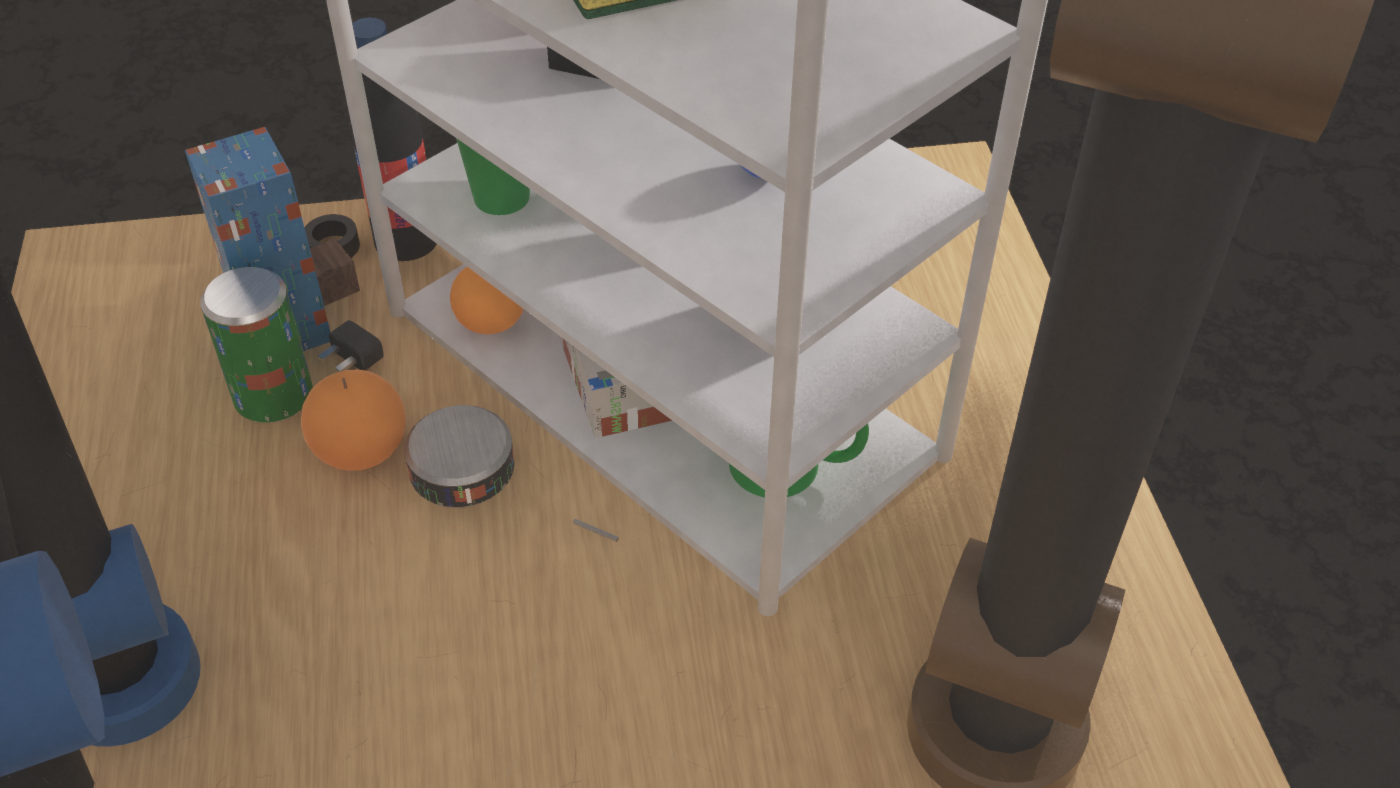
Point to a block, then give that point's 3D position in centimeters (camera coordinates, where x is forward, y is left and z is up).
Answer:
(334,271), at (129.1, 32.3, 10.8)

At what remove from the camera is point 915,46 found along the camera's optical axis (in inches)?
35.08

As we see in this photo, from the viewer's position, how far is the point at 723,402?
104.5 cm

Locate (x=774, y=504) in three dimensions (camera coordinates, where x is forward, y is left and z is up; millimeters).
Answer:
(991, -51, -75)

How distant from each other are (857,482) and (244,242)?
525 millimetres

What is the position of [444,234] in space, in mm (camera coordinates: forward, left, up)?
(1166, 204, 127)

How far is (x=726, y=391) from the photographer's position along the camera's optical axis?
1052 mm

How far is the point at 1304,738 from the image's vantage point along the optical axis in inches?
80.08

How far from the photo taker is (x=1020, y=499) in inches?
30.84

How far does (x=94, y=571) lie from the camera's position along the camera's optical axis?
935mm

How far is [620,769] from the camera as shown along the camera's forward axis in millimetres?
1003

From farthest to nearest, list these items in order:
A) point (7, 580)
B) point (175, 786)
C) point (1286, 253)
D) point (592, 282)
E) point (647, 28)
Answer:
point (1286, 253) > point (592, 282) > point (175, 786) > point (647, 28) > point (7, 580)

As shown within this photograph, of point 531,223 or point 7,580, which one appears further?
point 531,223

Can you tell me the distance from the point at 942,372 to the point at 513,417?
1.213 feet

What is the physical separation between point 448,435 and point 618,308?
17.7 cm

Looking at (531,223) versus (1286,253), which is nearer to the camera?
(531,223)

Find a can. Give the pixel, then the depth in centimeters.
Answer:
[257,343], 114.4 centimeters

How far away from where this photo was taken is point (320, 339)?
127.2cm

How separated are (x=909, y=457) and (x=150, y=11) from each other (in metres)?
2.640
